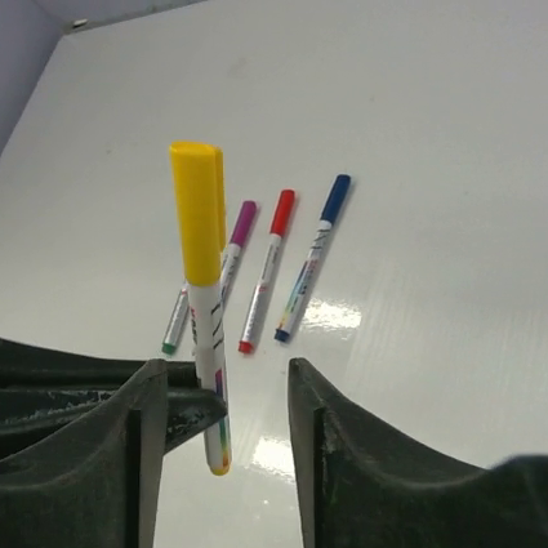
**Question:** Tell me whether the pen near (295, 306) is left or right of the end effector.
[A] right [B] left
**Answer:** A

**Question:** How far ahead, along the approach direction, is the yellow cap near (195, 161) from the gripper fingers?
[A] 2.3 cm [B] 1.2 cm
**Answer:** A

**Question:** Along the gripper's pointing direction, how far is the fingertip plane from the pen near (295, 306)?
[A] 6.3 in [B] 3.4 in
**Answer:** A

